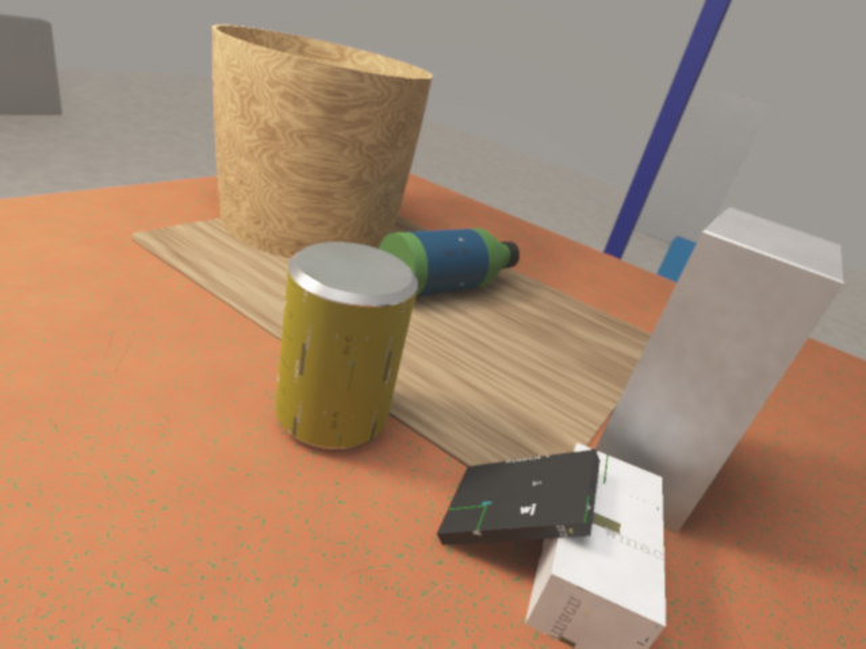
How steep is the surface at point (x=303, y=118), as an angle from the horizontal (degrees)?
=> 88
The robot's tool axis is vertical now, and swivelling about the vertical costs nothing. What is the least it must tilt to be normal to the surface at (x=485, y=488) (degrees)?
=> 38
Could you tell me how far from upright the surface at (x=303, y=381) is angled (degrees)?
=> 0
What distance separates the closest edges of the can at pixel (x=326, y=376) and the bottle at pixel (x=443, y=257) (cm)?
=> 13
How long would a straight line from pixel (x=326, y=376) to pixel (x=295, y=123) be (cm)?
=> 27
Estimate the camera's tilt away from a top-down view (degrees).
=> 61
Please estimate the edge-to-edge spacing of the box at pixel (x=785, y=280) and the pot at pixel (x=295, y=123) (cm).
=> 30
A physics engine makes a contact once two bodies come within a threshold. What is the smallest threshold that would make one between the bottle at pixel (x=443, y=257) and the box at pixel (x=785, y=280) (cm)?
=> 19
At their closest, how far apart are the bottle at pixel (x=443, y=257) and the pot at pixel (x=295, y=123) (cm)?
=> 4
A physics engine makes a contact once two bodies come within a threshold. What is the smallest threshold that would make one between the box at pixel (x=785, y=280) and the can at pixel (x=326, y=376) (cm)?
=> 14
